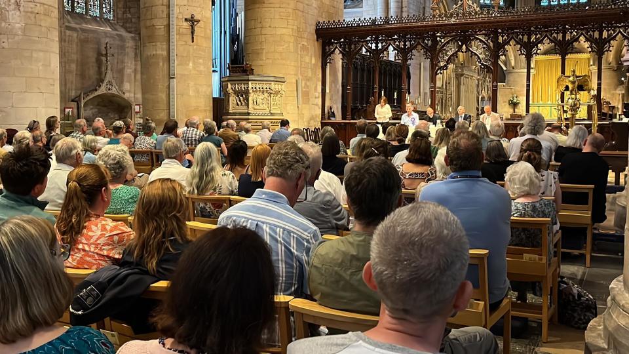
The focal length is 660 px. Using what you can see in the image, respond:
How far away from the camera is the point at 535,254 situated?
4.38 metres

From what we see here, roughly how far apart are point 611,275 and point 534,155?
139cm

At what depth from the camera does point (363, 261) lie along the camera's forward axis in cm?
248

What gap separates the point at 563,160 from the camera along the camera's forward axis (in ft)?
22.7

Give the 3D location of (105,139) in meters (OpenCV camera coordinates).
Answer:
(-2.84, -0.50, 8.95)

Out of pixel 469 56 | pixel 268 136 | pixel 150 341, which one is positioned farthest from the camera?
pixel 469 56

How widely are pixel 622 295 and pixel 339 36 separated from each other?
51.6 ft

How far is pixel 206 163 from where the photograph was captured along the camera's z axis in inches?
211

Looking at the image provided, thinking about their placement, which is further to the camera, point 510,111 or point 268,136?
point 510,111

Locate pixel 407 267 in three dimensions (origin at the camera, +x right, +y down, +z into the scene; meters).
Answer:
(0.21, 0.20, 1.45)

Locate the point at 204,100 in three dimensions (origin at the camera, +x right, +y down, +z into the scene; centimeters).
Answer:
(-233, -162, 1402)

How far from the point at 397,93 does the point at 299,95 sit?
256 inches

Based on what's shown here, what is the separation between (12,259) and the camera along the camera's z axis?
5.58ft

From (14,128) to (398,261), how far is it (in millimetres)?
10106

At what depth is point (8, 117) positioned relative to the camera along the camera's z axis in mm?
10195

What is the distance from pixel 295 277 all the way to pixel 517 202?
2.46m

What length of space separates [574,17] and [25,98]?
1203 centimetres

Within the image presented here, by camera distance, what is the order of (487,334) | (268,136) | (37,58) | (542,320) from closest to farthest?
1. (487,334)
2. (542,320)
3. (37,58)
4. (268,136)

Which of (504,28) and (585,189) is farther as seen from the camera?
(504,28)

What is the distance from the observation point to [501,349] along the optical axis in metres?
3.84

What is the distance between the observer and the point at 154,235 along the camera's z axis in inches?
106

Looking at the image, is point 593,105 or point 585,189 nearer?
point 585,189

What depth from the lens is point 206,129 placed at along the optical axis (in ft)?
30.1
